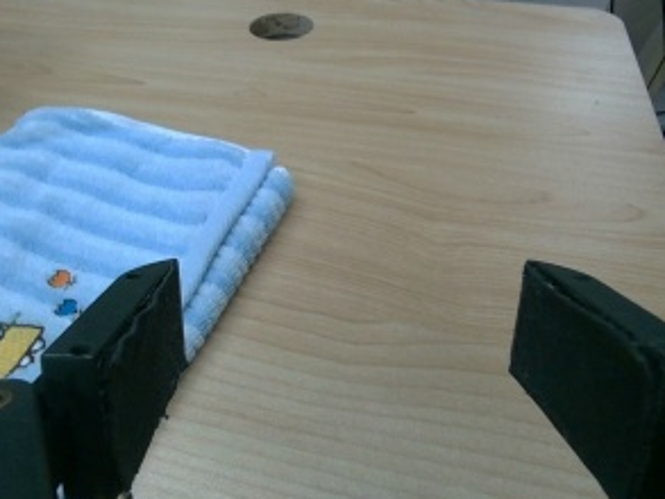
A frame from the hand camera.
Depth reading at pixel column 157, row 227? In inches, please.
8.3 inches.
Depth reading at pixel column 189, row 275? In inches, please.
7.4 inches.
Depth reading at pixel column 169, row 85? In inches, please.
12.5 inches.
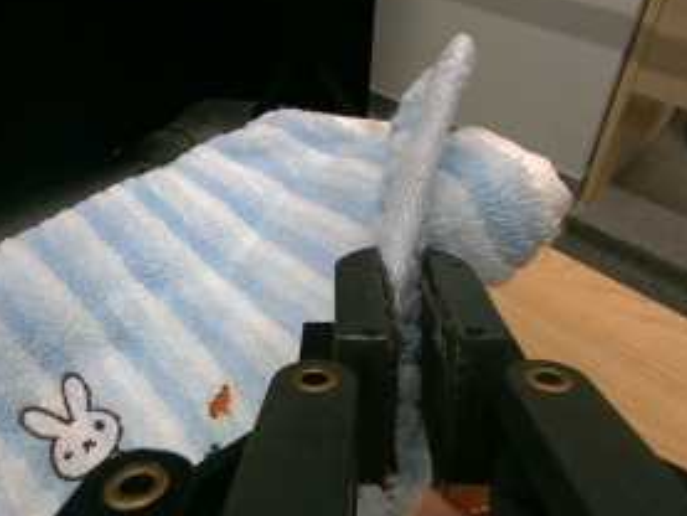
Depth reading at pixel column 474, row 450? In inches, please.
3.0 inches.
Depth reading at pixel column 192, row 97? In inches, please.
57.7 inches.
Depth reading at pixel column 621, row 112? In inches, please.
48.9 inches.
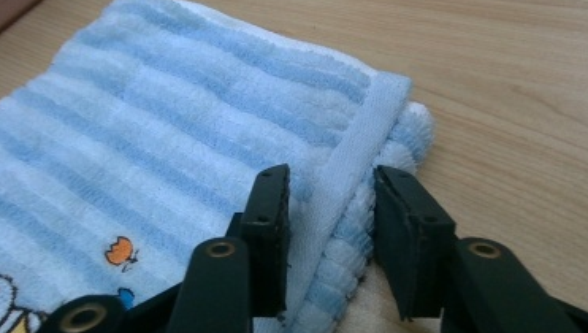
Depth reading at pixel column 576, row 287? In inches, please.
3.7 inches.
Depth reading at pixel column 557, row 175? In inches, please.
4.3 inches.
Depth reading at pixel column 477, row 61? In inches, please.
5.5 inches.
